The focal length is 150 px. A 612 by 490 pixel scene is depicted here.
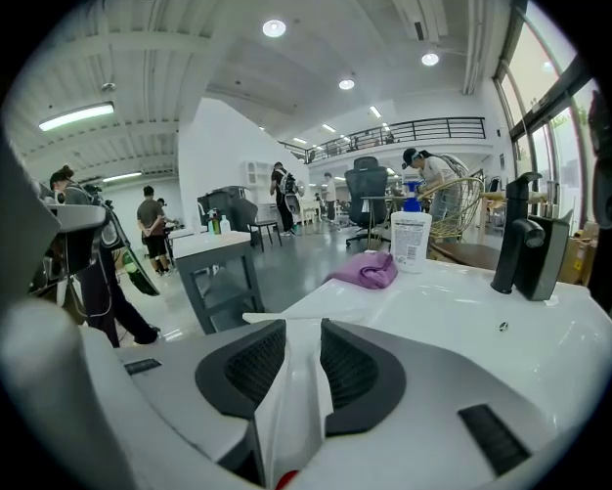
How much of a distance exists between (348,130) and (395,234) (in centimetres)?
872.3

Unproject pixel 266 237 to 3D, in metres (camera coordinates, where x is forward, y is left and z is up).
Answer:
(3.391, 0.933, 0.185)

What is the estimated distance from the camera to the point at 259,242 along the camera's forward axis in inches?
102.68

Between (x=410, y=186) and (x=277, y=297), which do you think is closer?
(x=410, y=186)

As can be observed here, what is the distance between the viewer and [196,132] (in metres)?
1.961

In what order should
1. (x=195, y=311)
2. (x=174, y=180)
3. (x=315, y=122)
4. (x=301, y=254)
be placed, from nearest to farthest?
1. (x=195, y=311)
2. (x=301, y=254)
3. (x=174, y=180)
4. (x=315, y=122)

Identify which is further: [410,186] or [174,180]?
[174,180]

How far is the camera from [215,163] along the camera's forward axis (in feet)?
8.043

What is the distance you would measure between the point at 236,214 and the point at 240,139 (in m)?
2.151

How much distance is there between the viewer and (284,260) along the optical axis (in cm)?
181.6

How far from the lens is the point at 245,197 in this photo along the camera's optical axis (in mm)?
2340

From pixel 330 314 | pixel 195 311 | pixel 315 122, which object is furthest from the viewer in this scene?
pixel 315 122

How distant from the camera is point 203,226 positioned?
1815 mm

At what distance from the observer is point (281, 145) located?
3870 millimetres

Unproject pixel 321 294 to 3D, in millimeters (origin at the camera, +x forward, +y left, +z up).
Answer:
(225, -24, -79)

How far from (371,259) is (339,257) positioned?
57.06 inches

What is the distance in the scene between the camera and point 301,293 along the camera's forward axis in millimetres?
1097

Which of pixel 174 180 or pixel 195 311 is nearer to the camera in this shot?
pixel 195 311

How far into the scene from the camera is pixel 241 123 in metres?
2.810

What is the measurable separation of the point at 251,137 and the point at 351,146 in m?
4.249

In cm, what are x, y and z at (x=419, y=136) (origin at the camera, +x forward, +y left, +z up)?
(358.2, -388.2, 368.9)

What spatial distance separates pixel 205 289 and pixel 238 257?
0.427 m

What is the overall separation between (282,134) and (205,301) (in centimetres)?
840.4
